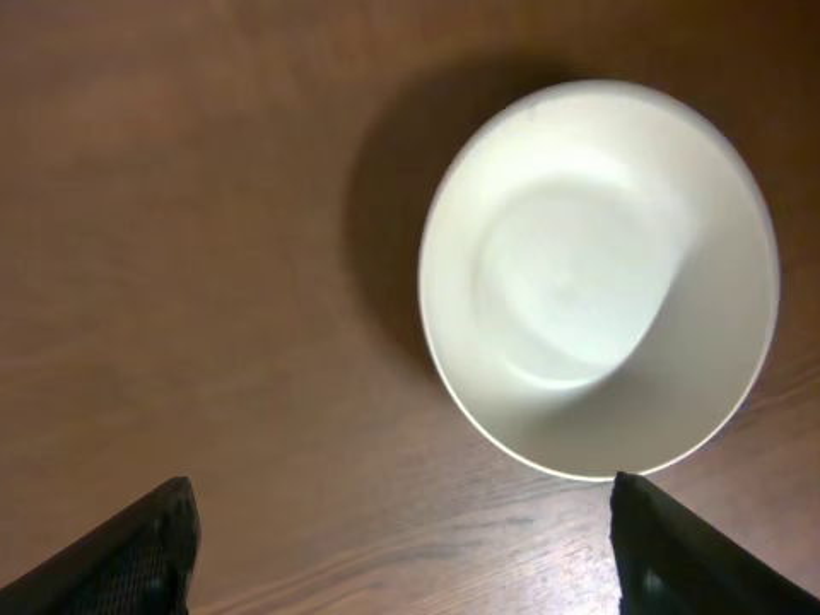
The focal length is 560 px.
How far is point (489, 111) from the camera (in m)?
0.330
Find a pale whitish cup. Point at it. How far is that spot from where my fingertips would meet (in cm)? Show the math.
Where the fingertips would meet: pixel (390, 509), depth ≈ 9.5 cm
Pale whitish cup: pixel (598, 267), depth ≈ 34.1 cm
Forward = object depth - fingertip depth = 34.1 - 9.5 = 24.6 cm
Right of the fingertips ≈ 12.8 cm
Down from the fingertips ≈ -5.8 cm
Straight-line distance = √(forward² + right² + down²) = √(24.6² + 12.8² + (-5.8)²) = 28.3 cm
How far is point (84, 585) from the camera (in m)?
0.064
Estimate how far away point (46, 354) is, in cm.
28.1
